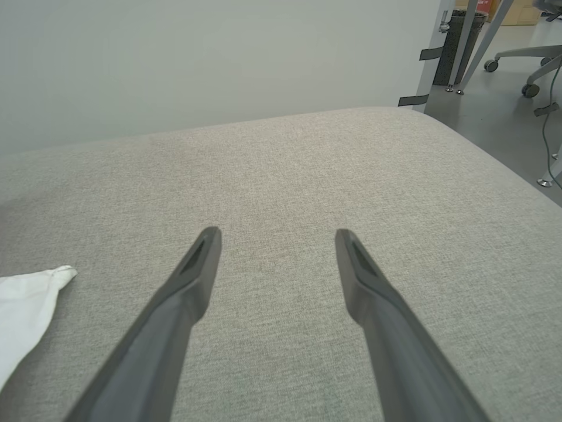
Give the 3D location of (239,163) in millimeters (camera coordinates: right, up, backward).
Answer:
(-43, 50, -298)

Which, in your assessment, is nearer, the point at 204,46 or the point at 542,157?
the point at 204,46

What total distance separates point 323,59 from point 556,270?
460 millimetres

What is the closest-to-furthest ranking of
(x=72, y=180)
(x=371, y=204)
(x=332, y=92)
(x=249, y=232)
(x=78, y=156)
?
1. (x=249, y=232)
2. (x=371, y=204)
3. (x=72, y=180)
4. (x=78, y=156)
5. (x=332, y=92)

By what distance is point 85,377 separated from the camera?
0.15 metres

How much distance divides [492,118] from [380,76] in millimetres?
890

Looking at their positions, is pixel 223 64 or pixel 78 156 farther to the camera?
pixel 223 64

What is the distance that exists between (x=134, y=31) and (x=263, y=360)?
0.52 metres

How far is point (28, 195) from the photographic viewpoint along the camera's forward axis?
0.26m

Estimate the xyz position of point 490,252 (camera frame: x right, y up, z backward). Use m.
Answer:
(0.153, -0.031, -0.214)

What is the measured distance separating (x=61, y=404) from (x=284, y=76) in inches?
21.05

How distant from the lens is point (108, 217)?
23.7cm

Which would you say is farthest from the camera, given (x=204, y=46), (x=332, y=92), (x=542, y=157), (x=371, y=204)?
(x=542, y=157)

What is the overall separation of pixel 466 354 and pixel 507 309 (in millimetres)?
47

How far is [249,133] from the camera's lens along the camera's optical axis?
355mm

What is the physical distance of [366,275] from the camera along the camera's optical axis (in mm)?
87

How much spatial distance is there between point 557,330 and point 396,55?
51.0 centimetres

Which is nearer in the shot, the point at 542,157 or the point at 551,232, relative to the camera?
the point at 551,232

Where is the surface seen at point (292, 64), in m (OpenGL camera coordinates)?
(0.020, 0.264, -0.515)

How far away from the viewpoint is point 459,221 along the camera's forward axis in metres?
0.24

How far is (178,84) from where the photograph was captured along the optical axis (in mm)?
514

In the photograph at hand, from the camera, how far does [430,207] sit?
9.77 inches

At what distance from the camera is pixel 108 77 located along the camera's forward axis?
48.5 centimetres
